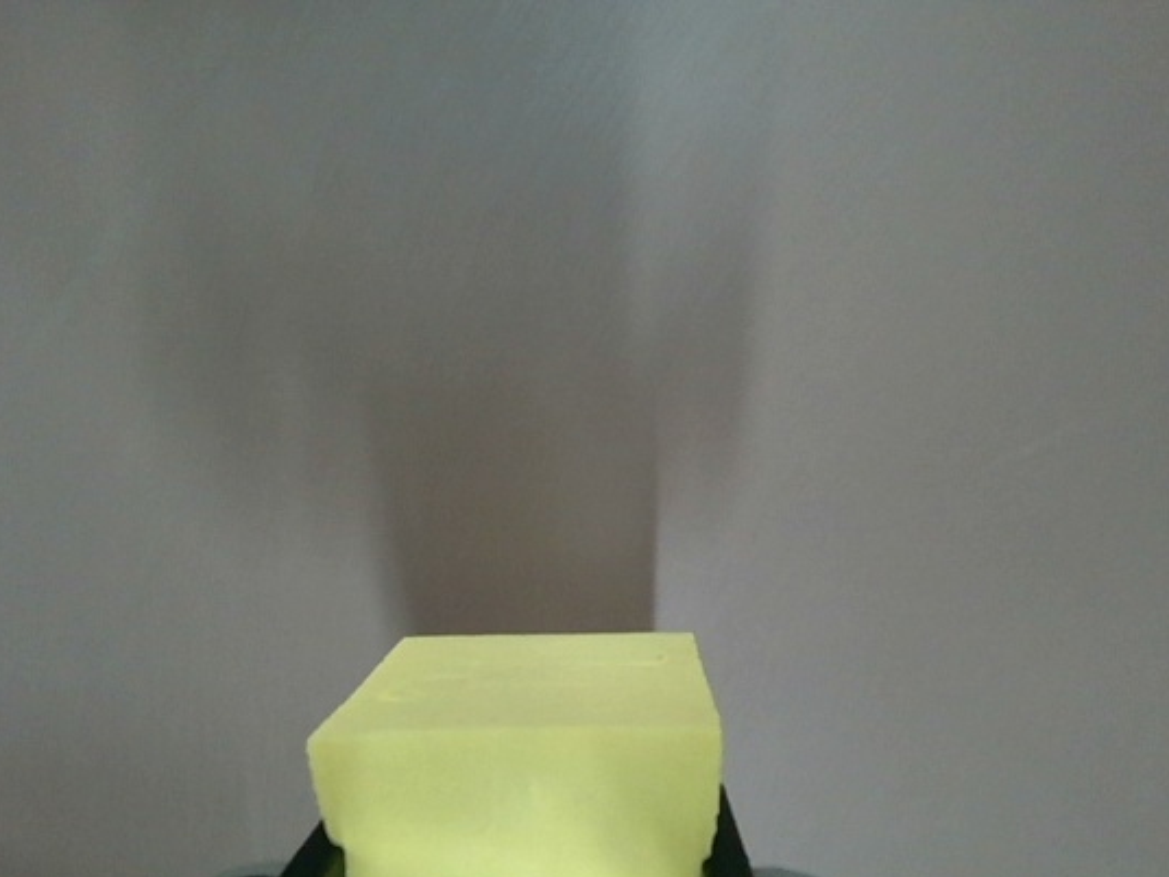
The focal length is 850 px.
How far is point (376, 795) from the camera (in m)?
0.127
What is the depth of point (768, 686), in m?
0.231
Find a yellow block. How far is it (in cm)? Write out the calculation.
Location: (520, 786)
Endpoints: (336, 841), (709, 841)
Size in the image = 709 - 336 = 373 px
True size ~ 5.8 cm
Depth = focal length * true size / size in the image = 850 * 5.8 / 373 = 13.2 cm
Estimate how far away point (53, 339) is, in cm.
20.1
